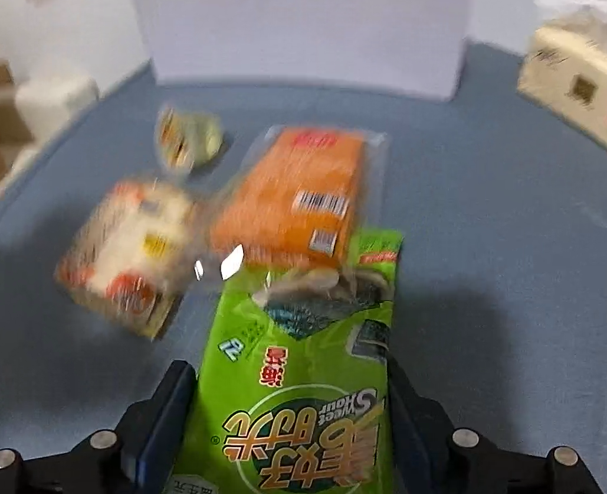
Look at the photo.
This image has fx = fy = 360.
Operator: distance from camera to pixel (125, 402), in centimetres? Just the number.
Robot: 14
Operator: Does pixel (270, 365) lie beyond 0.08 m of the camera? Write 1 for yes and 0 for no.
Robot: 1
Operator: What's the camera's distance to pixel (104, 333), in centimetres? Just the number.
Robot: 16
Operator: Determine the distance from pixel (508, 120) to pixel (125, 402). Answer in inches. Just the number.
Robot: 13
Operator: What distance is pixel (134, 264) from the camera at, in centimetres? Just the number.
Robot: 16
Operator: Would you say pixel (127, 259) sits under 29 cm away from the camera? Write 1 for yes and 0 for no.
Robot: 1
